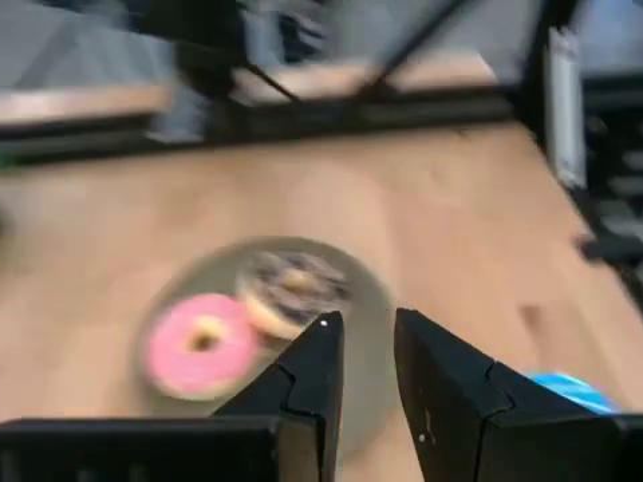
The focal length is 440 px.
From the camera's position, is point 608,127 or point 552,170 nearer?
point 552,170

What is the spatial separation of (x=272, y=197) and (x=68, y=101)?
0.359 m

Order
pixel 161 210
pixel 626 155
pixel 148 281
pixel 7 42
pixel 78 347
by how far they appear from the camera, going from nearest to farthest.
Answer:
pixel 78 347 < pixel 148 281 < pixel 161 210 < pixel 626 155 < pixel 7 42

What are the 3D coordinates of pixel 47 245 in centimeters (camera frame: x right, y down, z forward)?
(-27.7, 0.5, 43.8)

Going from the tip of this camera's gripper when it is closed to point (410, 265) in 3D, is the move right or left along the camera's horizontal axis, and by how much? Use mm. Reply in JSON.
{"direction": "right", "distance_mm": 71}

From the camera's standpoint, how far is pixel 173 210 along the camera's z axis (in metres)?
0.462

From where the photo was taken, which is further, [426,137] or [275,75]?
[275,75]

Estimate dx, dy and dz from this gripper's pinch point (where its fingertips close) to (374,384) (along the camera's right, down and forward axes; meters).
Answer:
(0.027, 0.083, 0.199)

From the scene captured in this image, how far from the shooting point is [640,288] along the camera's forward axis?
36.6 cm

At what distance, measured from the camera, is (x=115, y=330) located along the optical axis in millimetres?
369

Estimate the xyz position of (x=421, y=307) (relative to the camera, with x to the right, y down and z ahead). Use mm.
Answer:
(85, 56, 367)

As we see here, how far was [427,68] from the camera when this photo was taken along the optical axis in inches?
24.00

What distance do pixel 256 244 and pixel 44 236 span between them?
23.3cm

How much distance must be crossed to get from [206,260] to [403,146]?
270 millimetres

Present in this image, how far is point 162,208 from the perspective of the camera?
0.467m

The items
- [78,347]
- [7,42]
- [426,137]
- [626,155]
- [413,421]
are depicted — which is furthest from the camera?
[7,42]

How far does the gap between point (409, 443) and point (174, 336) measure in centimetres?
18.5

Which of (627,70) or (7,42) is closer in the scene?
(627,70)

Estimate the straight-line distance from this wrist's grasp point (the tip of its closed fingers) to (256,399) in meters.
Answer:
0.051

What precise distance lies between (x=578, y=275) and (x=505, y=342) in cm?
10.2

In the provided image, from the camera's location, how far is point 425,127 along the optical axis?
536mm

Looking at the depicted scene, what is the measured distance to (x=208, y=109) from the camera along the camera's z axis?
19.79 inches

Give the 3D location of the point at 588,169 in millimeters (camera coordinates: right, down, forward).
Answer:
(373, -100, 598)

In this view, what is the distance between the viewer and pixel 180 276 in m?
0.403

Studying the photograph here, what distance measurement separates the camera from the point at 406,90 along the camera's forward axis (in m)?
0.569

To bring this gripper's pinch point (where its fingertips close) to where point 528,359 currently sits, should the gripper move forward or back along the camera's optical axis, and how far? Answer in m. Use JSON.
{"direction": "forward", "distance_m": 0.221}

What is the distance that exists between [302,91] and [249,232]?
9.47 inches
